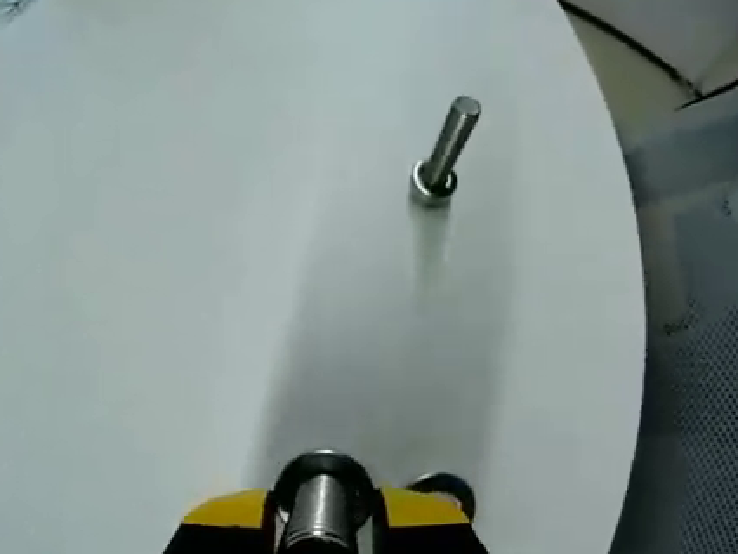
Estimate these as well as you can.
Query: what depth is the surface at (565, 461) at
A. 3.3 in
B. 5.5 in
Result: B.
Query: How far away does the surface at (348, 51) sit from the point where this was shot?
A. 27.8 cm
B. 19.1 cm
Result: B.
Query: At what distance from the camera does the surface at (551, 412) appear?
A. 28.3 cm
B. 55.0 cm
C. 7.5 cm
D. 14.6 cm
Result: D.
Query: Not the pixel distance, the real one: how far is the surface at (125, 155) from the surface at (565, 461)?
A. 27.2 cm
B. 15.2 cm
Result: A.
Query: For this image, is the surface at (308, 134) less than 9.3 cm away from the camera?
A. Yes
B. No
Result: B.
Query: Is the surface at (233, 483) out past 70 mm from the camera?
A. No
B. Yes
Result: B.
